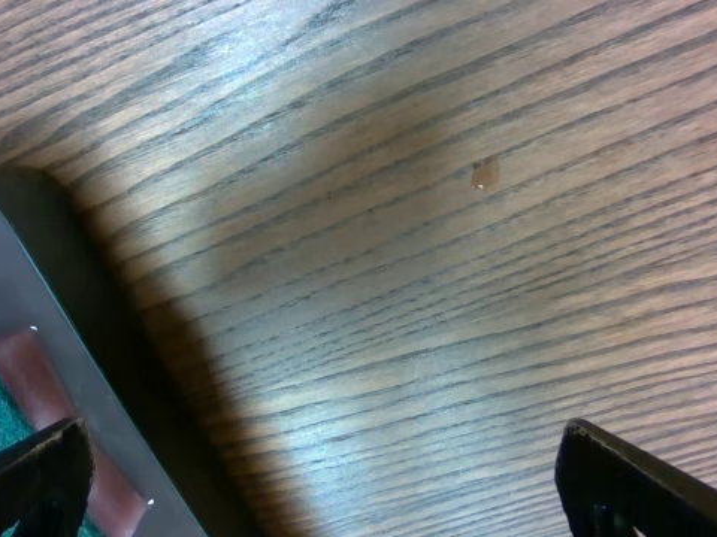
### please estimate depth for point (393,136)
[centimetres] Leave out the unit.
15.4

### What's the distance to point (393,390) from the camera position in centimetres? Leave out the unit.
18.6

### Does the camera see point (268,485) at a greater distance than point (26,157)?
yes

